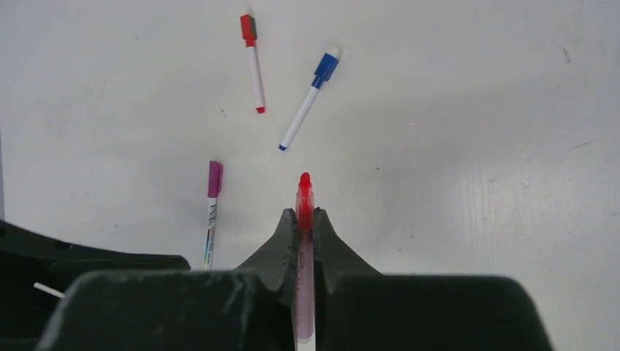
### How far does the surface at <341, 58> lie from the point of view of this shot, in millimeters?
304 mm

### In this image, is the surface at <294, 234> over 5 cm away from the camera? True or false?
true

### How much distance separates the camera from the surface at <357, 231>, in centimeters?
30.3 cm

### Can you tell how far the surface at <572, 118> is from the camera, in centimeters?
23.6 cm

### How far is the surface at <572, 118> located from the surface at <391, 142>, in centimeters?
13.5 cm

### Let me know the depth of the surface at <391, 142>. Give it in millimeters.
288 mm

